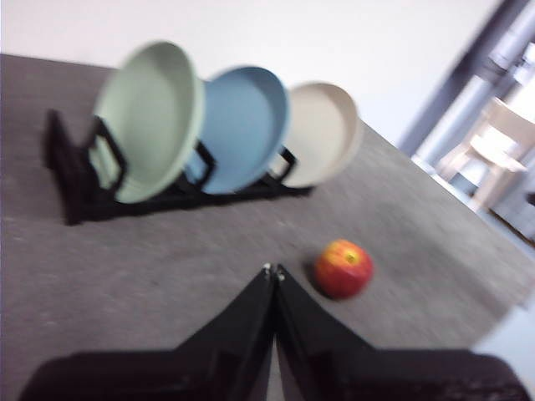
[request] What lateral direction should the gripper take to approach the green plate at (149, 106)?
[reply] left
[request] Quick check: is the hand left or right of the apple in the frame?
[reply] left
[request] The apple stays put; if you carried the rack at (88, 200) there, would you move it right or left across the image?
[reply] right
